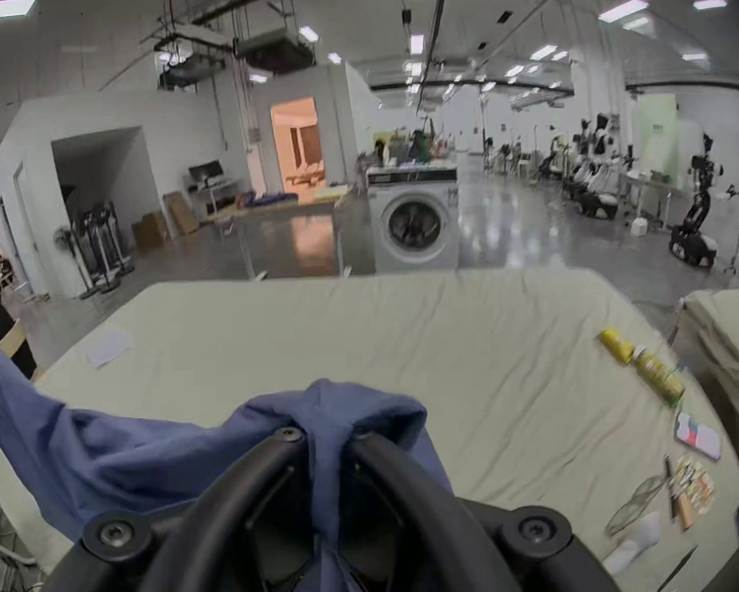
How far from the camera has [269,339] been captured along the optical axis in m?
0.735

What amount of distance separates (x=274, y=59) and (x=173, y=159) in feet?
9.372

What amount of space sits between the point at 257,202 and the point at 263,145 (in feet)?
17.614

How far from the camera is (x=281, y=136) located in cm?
602.3

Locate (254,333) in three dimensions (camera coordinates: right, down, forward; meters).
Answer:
(-0.321, 0.106, 0.763)

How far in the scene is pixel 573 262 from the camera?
2.396 metres

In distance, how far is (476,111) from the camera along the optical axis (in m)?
6.128

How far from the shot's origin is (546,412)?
460 millimetres

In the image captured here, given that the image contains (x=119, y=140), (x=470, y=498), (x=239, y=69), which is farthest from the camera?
(x=239, y=69)

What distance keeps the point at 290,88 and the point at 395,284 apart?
258.87 inches

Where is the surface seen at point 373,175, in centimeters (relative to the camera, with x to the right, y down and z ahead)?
(4.1, -76.4, 174.2)

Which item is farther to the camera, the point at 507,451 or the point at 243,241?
the point at 243,241

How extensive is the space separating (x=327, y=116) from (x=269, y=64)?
1755 millimetres

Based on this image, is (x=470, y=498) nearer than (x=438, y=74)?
Yes

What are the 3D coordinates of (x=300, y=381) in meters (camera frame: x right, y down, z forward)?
(-0.146, 0.186, 0.597)

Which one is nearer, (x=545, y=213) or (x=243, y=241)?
(x=243, y=241)

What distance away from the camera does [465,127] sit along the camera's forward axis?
6365 mm

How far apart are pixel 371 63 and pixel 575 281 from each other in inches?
315.84

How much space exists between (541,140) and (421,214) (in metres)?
6.993

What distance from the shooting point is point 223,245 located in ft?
12.269

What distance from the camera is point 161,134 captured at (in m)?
3.907

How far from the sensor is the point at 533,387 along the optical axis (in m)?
0.517

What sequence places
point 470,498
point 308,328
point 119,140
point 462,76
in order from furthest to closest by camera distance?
1. point 462,76
2. point 119,140
3. point 308,328
4. point 470,498
